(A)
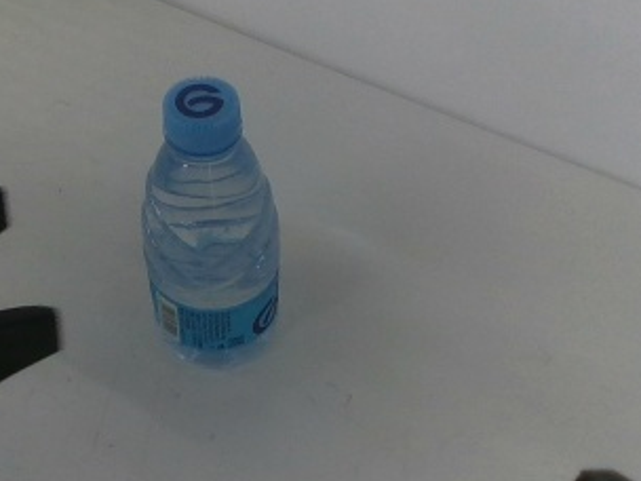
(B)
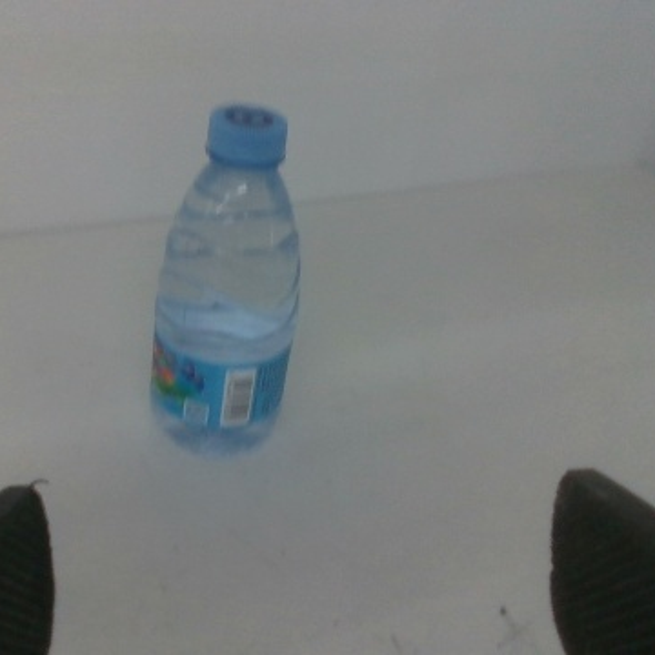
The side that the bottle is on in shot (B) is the left.
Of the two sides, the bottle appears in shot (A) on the left.
